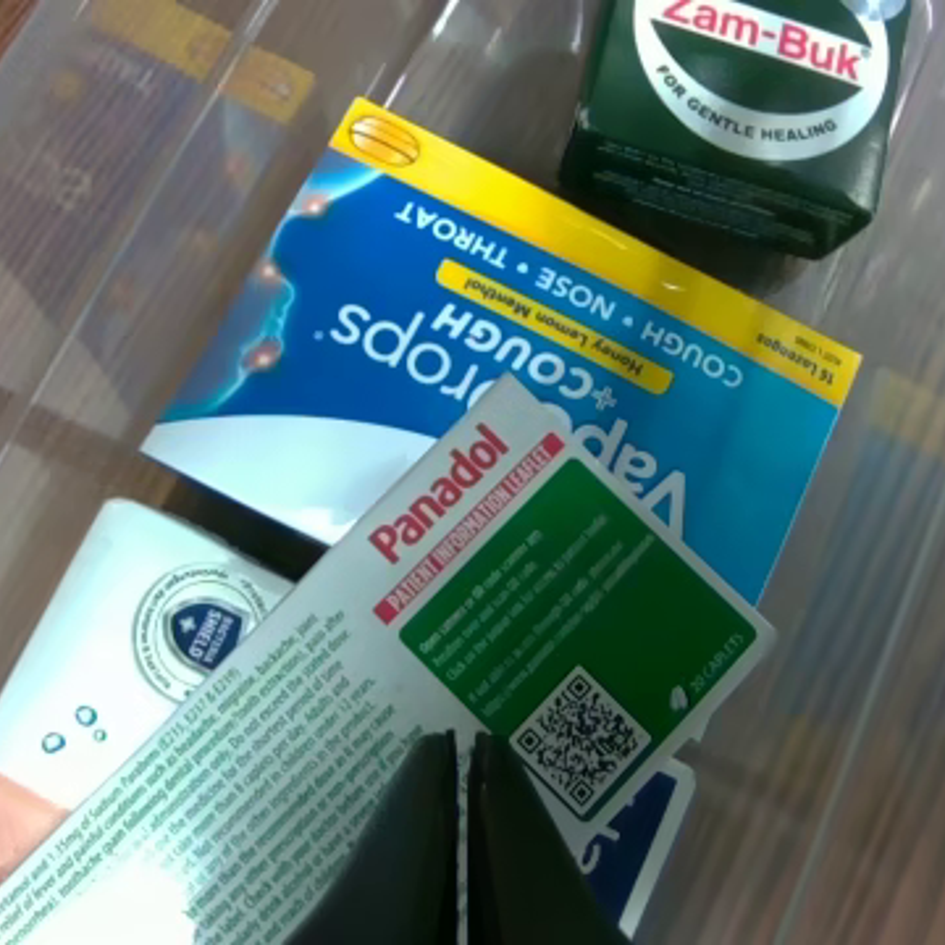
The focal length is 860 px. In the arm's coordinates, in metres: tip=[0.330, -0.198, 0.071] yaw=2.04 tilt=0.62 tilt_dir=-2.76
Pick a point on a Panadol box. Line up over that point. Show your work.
Panadol box: pixel (534, 591)
Where the gripper would land: (440, 701)
Offset right in the picture ~ 0.010 m
Offset up in the picture ~ 0.021 m
Picture right, in the arm's axes = (cos(yaw), sin(yaw)) = (cos(2.04), sin(2.04)) = (-0.452, 0.892)
Picture up, in the arm's axes = (-sin(yaw), cos(yaw)) = (-0.892, -0.452)
Move = offset right * picture right + offset up * picture up = 0.010 * (-0.452, 0.892) + 0.021 * (-0.892, -0.452) = (-0.023, -0.001) m
New position = tip + move = (0.330, -0.198) + (-0.023, -0.001) = (0.307, -0.199) m
Distance to move = sqrt((-0.023)**2 + (-0.001)**2) = 0.023 m
Lined up before the move (within 0.02 m)? 0.023 >= 0.02, so no
